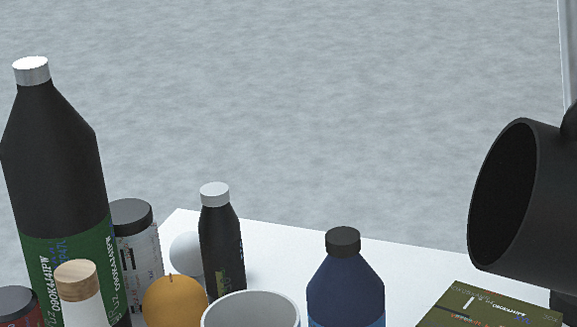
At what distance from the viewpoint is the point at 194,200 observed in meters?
2.769

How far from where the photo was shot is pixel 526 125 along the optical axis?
504mm

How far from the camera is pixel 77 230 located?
86.1cm

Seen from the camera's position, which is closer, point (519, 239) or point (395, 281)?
point (519, 239)

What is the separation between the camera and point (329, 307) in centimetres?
77.8

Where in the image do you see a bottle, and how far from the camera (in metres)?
[59, 198], 0.840 metres

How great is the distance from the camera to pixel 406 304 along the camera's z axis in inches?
38.78

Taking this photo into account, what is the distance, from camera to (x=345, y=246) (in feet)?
2.512

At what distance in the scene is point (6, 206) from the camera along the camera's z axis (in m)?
2.818

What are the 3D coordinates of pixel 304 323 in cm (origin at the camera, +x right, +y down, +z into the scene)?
(1.7, 16.8, 96.9)

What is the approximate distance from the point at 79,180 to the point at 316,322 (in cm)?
25.0

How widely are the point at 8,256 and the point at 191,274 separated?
1.670m

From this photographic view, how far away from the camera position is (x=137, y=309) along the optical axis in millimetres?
995

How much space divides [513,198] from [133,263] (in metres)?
0.523

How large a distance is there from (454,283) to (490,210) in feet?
1.342

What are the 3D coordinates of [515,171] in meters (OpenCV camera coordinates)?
(0.132, 0.005, 0.539)
